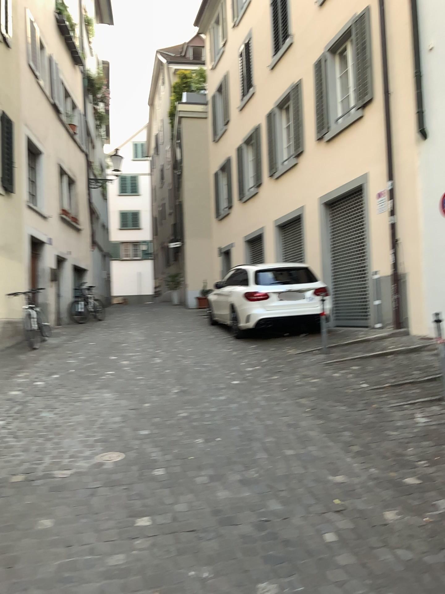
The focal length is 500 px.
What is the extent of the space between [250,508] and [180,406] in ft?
6.74

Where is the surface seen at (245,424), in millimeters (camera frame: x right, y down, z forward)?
(187, 1087, 4176)

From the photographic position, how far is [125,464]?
11.0ft

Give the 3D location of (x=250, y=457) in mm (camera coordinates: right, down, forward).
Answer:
(188, 1129, 3467)

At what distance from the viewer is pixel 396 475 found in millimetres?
3141

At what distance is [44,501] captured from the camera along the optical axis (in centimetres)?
285

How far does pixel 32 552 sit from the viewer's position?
2361 mm

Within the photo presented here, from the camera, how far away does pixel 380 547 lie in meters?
2.36

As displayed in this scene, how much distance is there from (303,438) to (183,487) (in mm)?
1189

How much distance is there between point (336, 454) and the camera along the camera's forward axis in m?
3.49

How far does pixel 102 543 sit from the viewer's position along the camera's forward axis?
243cm

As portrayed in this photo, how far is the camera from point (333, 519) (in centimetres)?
261

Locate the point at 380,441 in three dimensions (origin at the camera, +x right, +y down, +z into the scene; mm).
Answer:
(1185, 1100, 3754)

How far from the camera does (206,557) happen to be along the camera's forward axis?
230 cm
